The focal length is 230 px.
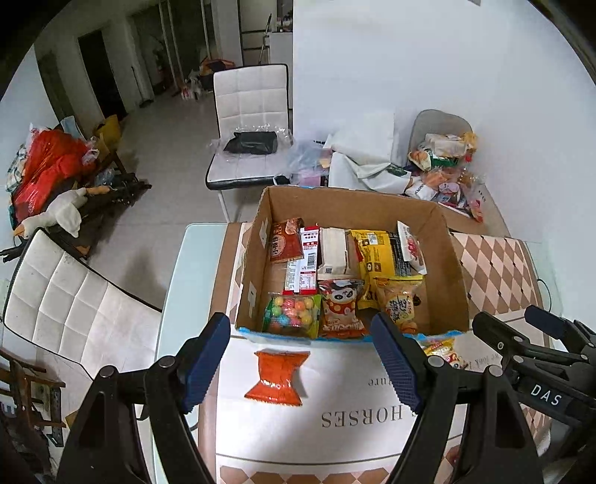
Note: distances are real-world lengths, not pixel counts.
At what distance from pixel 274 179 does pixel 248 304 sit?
2.501ft

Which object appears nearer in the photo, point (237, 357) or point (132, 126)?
point (237, 357)

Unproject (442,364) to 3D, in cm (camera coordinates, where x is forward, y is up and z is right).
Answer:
(6.6, -4.2, 5.4)

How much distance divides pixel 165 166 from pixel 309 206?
1.90 meters

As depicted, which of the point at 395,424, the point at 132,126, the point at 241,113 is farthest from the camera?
the point at 132,126

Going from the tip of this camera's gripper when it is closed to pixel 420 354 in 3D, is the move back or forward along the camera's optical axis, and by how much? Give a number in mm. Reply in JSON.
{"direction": "back", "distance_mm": 56}

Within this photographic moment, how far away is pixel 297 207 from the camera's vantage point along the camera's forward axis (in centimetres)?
42.5

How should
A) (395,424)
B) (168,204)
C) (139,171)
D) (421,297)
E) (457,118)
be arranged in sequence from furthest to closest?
(139,171), (168,204), (457,118), (421,297), (395,424)

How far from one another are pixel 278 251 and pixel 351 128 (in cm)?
80.7

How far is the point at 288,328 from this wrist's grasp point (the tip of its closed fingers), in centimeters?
22.4

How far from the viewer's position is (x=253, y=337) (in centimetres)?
28.6

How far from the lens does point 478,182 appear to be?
87.8cm

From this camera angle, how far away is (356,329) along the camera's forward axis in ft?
1.11

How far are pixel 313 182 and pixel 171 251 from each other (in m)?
0.95

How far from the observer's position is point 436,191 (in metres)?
0.89

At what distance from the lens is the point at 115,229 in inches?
52.82

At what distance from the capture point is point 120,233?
4.329ft

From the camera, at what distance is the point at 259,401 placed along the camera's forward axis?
30.8 cm

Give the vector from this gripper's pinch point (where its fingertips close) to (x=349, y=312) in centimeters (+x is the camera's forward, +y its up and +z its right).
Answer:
(21.6, -5.9, 7.9)

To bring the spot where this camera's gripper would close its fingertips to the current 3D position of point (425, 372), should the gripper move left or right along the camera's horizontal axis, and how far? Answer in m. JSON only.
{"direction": "right", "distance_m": 0.047}

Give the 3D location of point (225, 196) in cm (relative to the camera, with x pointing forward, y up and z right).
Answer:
(148.2, 38.8, -50.8)

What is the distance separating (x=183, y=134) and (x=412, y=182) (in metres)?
2.23

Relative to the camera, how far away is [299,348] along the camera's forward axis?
13.93 inches

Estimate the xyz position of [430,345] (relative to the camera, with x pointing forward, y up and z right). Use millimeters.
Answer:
(333, -164, 230)

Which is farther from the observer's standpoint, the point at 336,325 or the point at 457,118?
the point at 457,118

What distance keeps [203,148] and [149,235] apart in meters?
0.97
